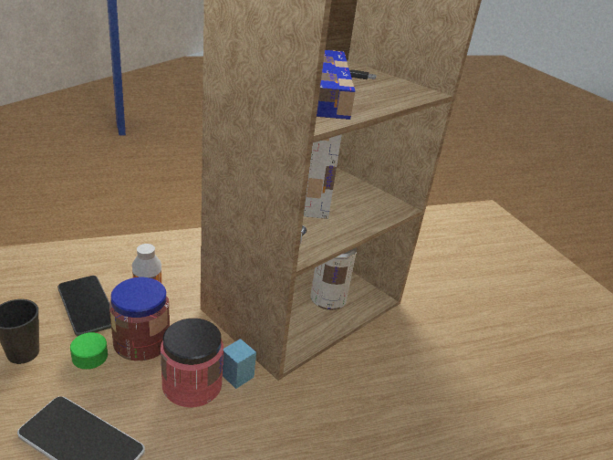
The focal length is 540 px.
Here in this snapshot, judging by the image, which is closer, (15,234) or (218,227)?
(218,227)

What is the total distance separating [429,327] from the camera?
981mm

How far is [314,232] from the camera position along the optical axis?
0.819m

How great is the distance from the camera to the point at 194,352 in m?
0.722

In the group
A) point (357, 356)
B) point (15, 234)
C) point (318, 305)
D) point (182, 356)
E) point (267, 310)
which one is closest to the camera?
point (182, 356)

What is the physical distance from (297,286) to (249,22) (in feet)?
1.724

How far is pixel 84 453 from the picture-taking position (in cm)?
67.6

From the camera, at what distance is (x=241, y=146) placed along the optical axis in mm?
716

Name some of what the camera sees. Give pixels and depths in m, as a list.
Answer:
- block (238, 363): 0.779 m
- can (333, 281): 0.935 m
- phone (77, 434): 0.696 m
- box (336, 88): 0.663 m

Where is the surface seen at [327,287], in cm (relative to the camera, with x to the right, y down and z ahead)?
(3.7, 9.9, 94.2)

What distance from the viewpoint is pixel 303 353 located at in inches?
34.41

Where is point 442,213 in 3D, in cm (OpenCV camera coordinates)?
(33.2, -4.1, 134.8)

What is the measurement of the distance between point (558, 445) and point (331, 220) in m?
0.456

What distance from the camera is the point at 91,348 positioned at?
801mm

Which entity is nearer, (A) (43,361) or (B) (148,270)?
(A) (43,361)

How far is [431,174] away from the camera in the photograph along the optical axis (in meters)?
0.881

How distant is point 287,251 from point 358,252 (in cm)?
36.1

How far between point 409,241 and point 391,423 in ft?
1.024
